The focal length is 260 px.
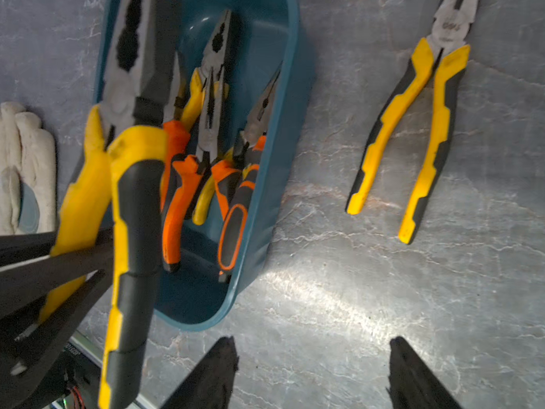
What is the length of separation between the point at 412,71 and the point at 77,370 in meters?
0.513

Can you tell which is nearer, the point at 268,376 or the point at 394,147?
the point at 394,147

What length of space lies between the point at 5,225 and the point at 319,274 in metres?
0.470

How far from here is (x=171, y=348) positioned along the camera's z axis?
12.44 inches

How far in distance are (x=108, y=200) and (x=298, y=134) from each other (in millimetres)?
136

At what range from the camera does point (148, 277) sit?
0.378 feet

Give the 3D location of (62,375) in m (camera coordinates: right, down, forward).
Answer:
(-0.284, 0.220, 0.405)

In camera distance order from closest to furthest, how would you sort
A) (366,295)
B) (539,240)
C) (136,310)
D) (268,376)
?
(136,310)
(539,240)
(366,295)
(268,376)

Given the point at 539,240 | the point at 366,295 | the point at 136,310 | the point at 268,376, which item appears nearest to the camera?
the point at 136,310

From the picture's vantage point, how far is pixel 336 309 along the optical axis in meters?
0.217

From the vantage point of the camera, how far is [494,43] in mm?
151

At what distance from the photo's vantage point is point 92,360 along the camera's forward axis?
15.42 inches

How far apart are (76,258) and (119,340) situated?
51 millimetres

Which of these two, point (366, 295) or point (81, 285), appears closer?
point (81, 285)

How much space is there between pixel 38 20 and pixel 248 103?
33.8 centimetres

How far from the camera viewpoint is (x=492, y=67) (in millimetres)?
152

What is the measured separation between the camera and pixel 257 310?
0.255 metres

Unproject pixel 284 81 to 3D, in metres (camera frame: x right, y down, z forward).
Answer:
(0.008, -0.066, 0.152)

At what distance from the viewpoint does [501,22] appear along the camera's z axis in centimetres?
14.8

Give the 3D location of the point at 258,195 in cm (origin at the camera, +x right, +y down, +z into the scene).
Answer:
(-0.8, -0.5, 16.6)

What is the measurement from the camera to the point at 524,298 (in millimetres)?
153

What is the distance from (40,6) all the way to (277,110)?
16.08 inches

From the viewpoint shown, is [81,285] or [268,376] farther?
[268,376]
